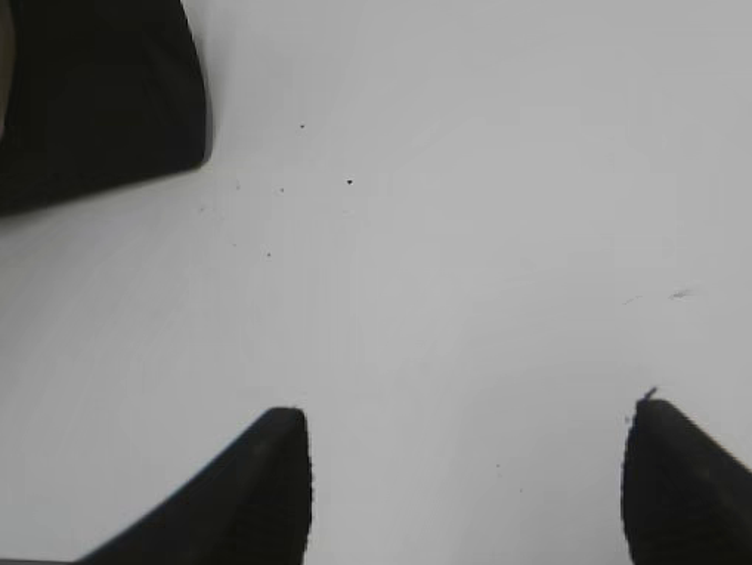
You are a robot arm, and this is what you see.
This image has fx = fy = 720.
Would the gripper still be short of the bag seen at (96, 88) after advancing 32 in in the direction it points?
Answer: no
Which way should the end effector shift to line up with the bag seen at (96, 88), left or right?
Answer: left
